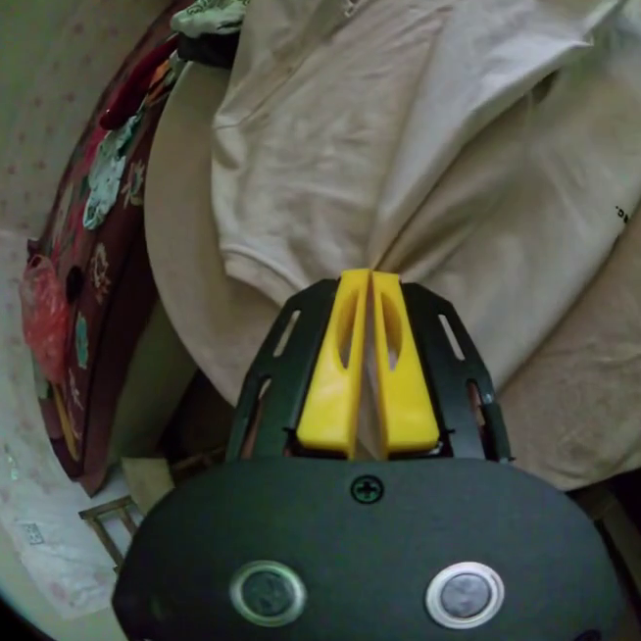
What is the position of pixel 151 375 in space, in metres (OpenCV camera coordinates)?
(-0.598, 0.209, 0.885)

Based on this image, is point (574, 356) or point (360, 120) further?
point (360, 120)

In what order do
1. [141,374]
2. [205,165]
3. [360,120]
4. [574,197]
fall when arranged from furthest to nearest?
[141,374], [205,165], [360,120], [574,197]

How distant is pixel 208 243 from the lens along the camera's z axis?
0.268 meters

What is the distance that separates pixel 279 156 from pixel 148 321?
2.161ft

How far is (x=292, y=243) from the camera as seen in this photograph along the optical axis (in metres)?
0.210

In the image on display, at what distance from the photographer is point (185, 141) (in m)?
0.311

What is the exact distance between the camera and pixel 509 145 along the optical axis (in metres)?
0.123

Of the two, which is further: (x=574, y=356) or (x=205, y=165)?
(x=205, y=165)

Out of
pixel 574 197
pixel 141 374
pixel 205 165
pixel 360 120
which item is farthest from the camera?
pixel 141 374

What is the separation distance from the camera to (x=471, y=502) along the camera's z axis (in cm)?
4.4

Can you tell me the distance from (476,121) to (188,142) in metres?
0.356

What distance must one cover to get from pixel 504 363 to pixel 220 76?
0.481 meters

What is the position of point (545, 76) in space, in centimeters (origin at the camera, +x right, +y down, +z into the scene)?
(15.9, -17.5, 10.1)

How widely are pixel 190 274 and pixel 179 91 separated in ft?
1.198

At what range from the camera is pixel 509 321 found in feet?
0.453

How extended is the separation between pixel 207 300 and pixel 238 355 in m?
0.067

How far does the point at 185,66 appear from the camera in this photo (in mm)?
358

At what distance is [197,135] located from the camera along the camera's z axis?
296mm

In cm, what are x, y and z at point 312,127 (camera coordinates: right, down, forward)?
(-1.4, -16.8, 20.6)

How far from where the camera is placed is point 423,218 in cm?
15.4

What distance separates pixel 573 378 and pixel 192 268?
1.136 feet

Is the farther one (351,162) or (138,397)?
(138,397)
